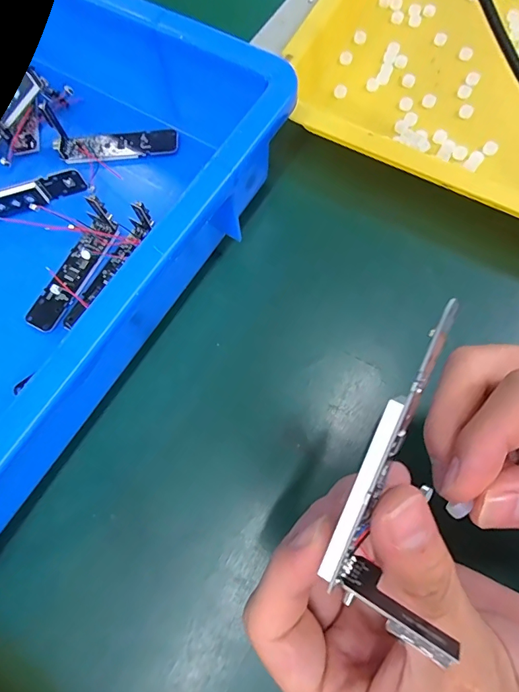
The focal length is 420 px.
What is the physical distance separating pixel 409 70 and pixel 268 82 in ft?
0.473

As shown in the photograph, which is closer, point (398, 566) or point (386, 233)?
point (398, 566)

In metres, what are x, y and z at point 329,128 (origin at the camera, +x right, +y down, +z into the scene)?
(0.043, -0.132, 0.255)

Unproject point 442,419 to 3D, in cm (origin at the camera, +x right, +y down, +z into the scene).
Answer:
(6.6, 2.6, 15.1)

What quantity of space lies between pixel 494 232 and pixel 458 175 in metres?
0.040

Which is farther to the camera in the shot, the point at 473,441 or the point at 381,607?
the point at 473,441

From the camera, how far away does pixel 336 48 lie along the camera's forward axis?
0.299 m

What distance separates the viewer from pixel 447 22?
30.8cm

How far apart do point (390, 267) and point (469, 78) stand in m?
0.149

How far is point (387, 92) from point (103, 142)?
0.199 meters

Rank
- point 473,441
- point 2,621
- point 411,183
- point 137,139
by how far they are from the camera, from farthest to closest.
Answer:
point 137,139, point 411,183, point 2,621, point 473,441

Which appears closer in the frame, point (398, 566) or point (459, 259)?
point (398, 566)

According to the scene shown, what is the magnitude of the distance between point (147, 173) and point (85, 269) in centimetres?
7.9

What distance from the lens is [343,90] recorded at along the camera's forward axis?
0.963 feet

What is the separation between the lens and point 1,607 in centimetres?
20.6

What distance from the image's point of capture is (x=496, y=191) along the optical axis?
23.6 centimetres

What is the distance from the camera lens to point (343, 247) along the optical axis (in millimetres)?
274

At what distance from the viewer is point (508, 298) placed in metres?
0.259

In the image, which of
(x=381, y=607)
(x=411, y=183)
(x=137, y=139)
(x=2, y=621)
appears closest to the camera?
(x=381, y=607)

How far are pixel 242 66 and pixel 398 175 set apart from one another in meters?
0.108

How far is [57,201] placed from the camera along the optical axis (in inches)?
10.92

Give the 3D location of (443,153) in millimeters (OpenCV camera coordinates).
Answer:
(121, -127, 277)

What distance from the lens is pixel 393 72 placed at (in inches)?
11.70
